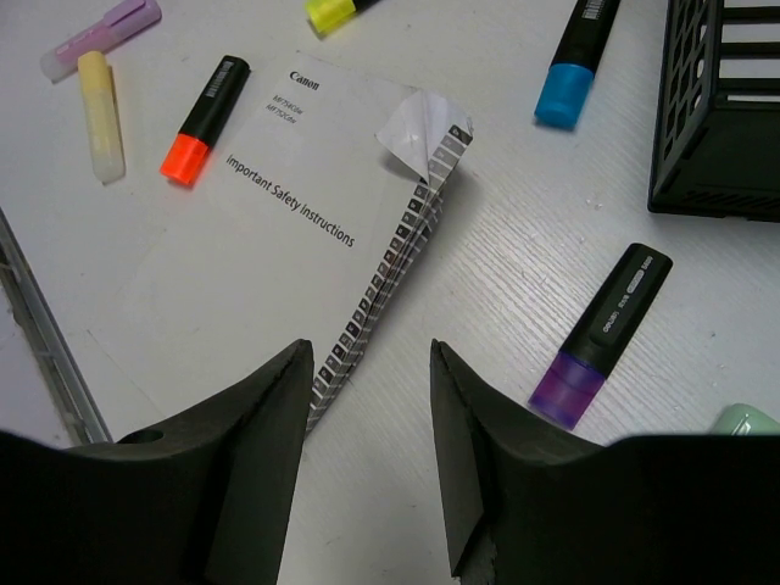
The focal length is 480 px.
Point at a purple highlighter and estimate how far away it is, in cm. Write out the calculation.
Location: (591, 350)
Edge pixels: (580, 320), (624, 349)
Apparent size = √((624 − 580)² + (349 − 320)²) = 53 px
Real size ≈ 2.6 cm
Distance = focal length × real size ÷ apparent size = 480 × 2.6 ÷ 53 = 23.5 cm
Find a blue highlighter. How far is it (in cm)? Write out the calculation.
Location: (586, 35)
Edge pixels: (556, 53), (597, 67)
Apparent size = √((597 − 556)² + (67 − 53)²) = 43 px
Real size ≈ 2.6 cm
Distance = focal length × real size ÷ apparent size = 480 × 2.6 ÷ 43 = 29.0 cm
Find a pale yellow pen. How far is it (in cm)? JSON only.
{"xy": [93, 67], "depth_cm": 39.2}
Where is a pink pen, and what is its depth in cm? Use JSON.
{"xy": [131, 17], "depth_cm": 40.0}
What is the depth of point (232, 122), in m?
0.361
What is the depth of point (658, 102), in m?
0.280
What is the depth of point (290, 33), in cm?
36.8
